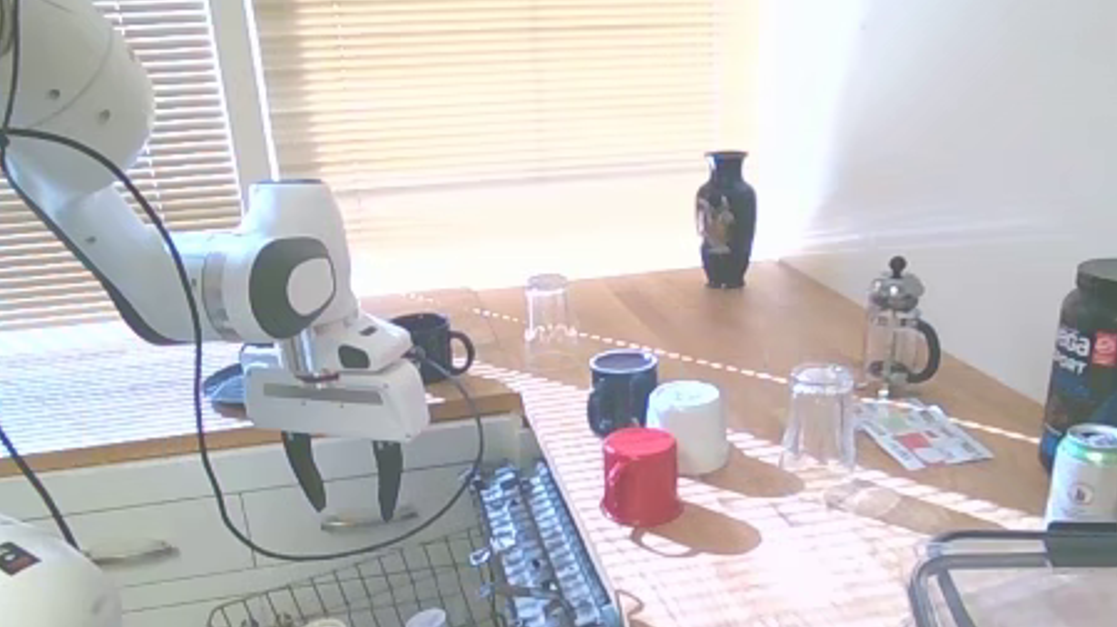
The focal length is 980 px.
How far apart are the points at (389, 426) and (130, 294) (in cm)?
25.9
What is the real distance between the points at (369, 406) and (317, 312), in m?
0.13
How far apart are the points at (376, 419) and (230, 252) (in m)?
0.22
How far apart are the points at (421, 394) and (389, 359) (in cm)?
5.5
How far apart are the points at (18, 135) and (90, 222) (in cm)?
15.4
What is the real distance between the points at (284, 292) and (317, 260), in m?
0.05
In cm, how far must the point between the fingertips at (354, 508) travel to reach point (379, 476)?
6.9
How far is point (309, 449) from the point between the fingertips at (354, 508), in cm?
7.9
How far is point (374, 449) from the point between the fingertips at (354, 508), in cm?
9.4
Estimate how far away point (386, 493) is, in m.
1.00
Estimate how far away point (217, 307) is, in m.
0.82
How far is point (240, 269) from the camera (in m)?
0.81
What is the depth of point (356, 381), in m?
0.94
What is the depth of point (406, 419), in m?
0.94
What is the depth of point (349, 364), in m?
0.92
